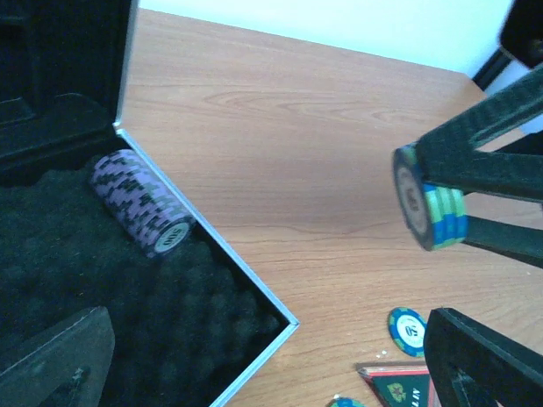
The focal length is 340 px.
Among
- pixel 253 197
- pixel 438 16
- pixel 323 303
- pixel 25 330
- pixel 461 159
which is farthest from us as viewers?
pixel 438 16

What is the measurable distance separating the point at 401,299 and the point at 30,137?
12.22 inches

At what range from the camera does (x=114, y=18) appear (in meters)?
0.199

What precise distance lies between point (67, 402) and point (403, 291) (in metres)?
0.282

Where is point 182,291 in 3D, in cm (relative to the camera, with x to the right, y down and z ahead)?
(-5.8, 5.8, 22.3)

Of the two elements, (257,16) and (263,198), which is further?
(257,16)

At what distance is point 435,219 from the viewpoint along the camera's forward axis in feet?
0.360

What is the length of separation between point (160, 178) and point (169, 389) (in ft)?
0.469

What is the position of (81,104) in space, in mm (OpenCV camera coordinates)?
(-140, -72, 248)

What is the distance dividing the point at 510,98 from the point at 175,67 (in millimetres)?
384

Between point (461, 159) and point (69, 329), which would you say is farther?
point (461, 159)

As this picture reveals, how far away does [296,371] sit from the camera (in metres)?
0.229

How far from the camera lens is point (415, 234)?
5.32 inches

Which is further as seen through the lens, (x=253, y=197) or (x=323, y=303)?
(x=253, y=197)

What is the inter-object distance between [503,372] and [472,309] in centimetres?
29.8

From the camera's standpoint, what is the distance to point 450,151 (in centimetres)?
10.6

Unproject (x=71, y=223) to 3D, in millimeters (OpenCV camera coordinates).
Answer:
(-134, 13, 226)

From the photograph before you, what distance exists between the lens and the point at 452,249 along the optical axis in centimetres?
36.4

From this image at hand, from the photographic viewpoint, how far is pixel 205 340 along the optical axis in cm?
20.7

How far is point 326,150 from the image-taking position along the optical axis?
404 mm

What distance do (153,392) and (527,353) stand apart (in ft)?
0.580

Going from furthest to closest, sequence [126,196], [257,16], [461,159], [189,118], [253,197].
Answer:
[257,16] → [189,118] → [253,197] → [126,196] → [461,159]

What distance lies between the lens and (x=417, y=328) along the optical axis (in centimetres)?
28.1
